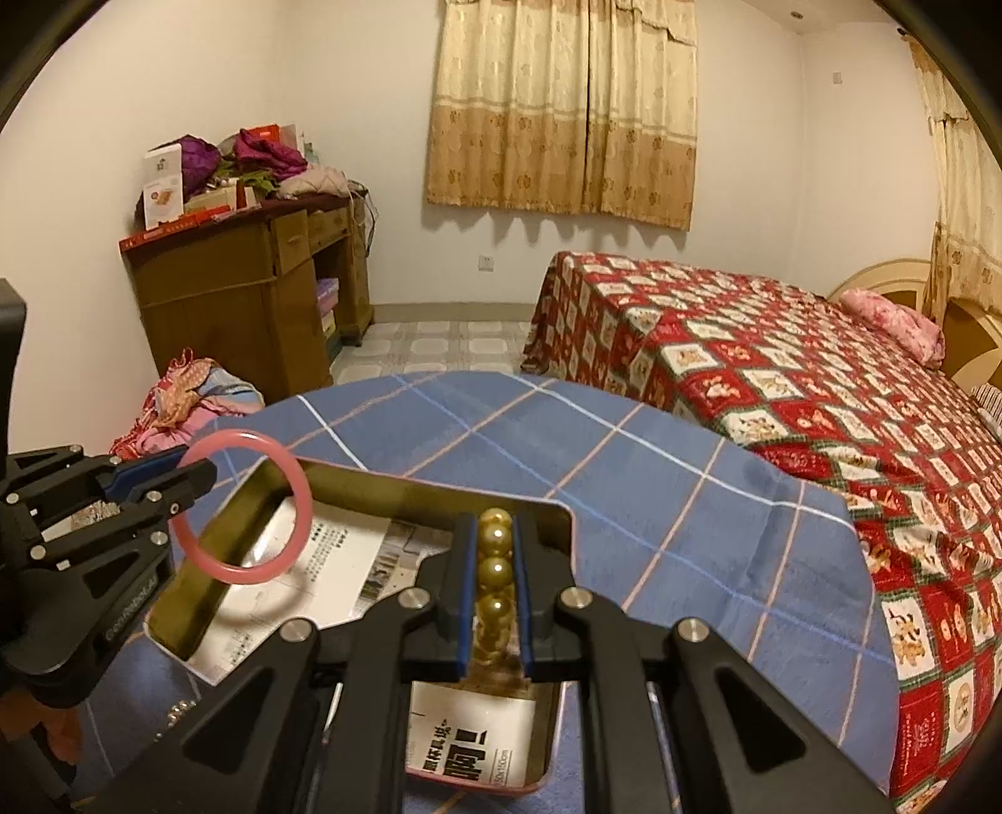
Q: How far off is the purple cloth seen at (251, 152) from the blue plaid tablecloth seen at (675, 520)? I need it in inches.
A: Roughly 63 inches
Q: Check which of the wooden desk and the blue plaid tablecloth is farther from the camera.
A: The wooden desk
